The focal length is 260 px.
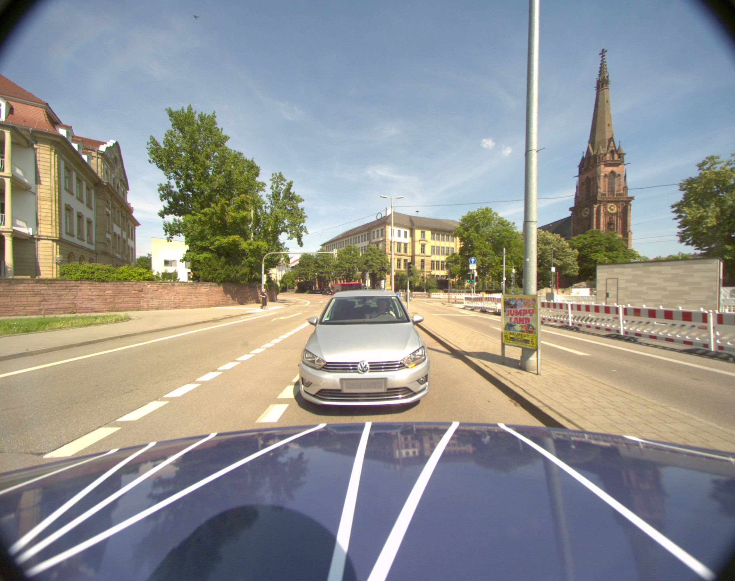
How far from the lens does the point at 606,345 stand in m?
7.95

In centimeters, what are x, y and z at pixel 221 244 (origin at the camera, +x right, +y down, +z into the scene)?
(-1420, -464, 2476)

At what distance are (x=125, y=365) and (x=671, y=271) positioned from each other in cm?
1993

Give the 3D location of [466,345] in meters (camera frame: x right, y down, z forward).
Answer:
(2.64, 1.40, 6.98)

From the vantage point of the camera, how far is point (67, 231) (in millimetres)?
25406

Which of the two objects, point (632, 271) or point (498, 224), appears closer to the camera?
point (632, 271)

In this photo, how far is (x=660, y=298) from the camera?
11541mm

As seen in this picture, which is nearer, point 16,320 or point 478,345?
point 478,345

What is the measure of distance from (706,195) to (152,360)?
61.9m

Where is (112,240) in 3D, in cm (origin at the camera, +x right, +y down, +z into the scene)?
(-3650, -754, 3670)

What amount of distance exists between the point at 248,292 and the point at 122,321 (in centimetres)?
1611

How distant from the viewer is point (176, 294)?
2118 centimetres

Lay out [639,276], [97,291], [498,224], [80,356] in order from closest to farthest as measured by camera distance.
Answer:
[80,356] → [639,276] → [97,291] → [498,224]

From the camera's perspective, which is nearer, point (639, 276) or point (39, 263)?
point (639, 276)

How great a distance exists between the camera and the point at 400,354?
332cm

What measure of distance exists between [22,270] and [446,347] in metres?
36.0

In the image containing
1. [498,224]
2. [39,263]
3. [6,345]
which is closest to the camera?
[6,345]

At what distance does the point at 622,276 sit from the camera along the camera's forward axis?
41.2 ft

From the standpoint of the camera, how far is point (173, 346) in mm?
8470

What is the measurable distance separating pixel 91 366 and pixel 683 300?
20697 mm

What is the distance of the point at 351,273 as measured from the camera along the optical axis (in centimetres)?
7300

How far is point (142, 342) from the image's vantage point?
9108 mm

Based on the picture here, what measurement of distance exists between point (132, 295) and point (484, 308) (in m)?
25.5
